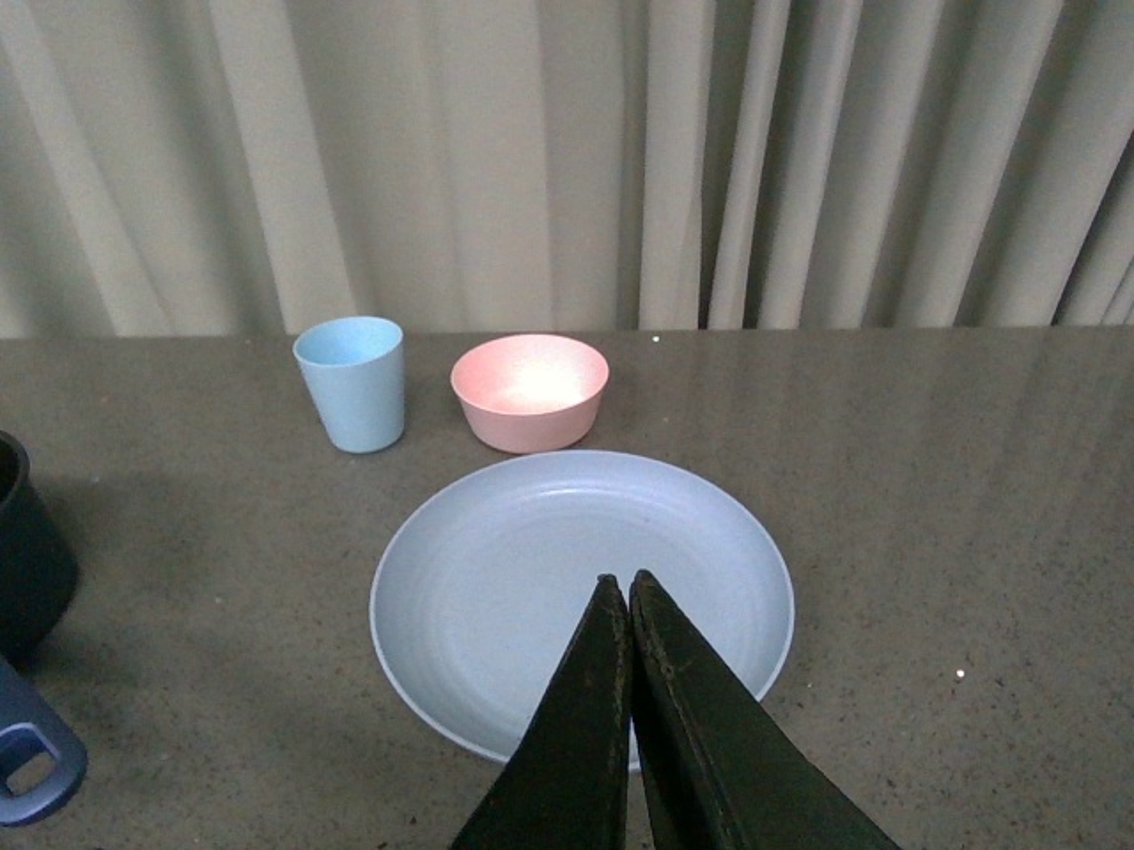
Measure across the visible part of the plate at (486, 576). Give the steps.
Actual size ≈ 22.0 cm
Opposite edges: (374, 643), (773, 545)
Size in pixels = √((773 − 374)² + (643 − 545)²) = 411 px
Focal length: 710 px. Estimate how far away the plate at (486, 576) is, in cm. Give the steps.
Distance from the camera = focal length × actual size ÷ size in pixels = 710 × 22.0 ÷ 411 = 38.0 cm
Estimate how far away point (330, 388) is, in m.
0.486
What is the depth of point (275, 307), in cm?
71.2
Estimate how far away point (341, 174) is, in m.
0.616
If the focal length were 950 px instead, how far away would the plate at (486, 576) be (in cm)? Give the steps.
Distance from the camera = focal length × actual size ÷ size in pixels = 950 × 22.0 ÷ 411 = 50.9 cm
